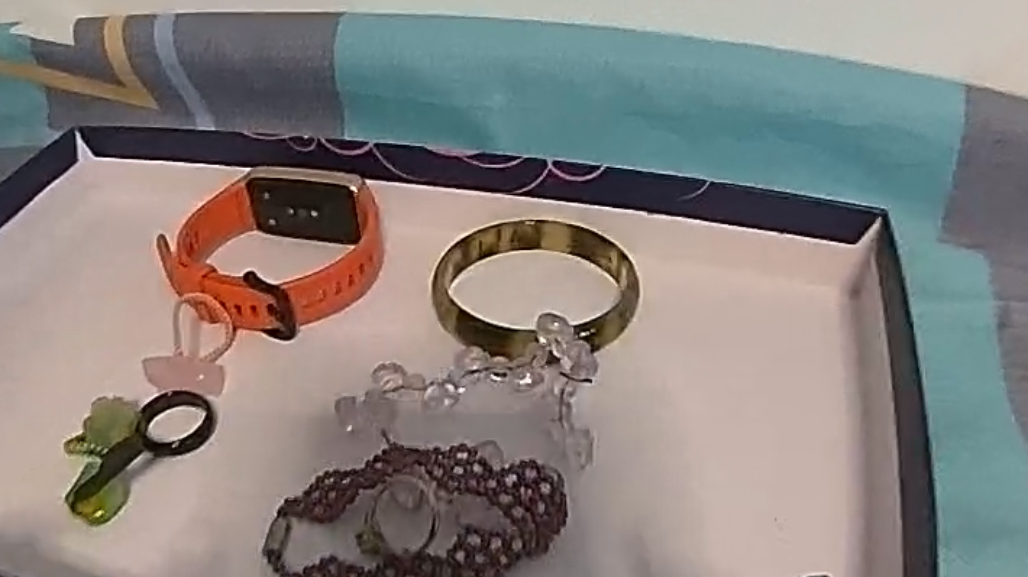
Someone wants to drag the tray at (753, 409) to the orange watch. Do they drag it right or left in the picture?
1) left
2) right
1) left
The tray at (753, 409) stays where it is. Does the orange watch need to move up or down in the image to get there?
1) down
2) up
1) down
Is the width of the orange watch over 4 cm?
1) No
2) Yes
2) Yes
